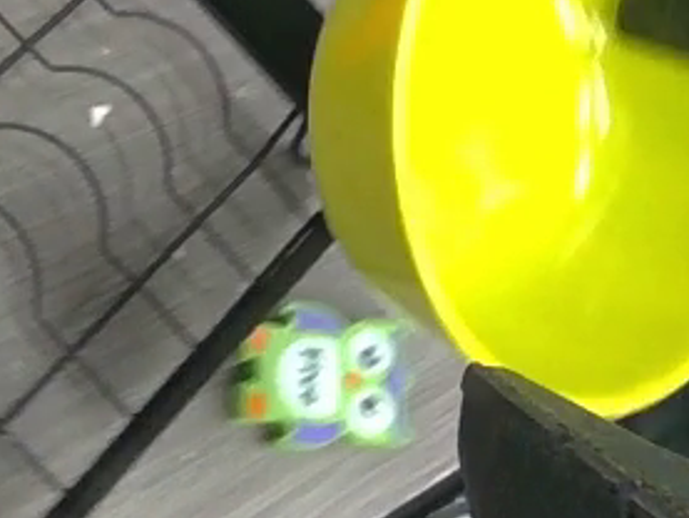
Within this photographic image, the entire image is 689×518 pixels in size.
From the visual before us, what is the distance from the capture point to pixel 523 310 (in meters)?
0.242

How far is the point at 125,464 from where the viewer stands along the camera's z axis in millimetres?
357

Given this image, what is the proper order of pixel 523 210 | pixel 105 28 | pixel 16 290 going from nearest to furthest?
pixel 523 210 → pixel 16 290 → pixel 105 28

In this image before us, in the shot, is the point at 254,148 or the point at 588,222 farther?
the point at 254,148

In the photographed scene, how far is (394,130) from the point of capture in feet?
0.574

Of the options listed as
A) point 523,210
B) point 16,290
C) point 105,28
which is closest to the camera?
point 523,210

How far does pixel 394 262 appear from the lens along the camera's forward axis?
0.620ft

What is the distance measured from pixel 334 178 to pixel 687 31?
9.2cm

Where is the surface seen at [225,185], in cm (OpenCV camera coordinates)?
(-4.9, -2.9, 42.9)

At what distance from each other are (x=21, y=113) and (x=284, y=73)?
10.4cm

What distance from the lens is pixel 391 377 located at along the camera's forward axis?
0.425 metres

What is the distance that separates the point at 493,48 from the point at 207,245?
0.197 m

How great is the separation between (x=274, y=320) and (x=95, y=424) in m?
0.079

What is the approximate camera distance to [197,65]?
0.437 m

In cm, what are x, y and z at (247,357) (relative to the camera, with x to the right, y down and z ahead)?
(-3.7, 3.7, 40.3)

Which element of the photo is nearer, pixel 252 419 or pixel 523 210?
pixel 523 210

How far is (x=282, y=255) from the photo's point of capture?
41.6 cm

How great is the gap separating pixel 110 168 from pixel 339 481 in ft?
0.496

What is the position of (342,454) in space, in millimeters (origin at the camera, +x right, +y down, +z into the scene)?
(-3, 77, 428)

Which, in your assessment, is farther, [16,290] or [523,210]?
[16,290]

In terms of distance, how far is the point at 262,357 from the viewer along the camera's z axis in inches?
15.86

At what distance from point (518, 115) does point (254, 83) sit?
20.3cm

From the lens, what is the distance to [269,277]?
0.394 m
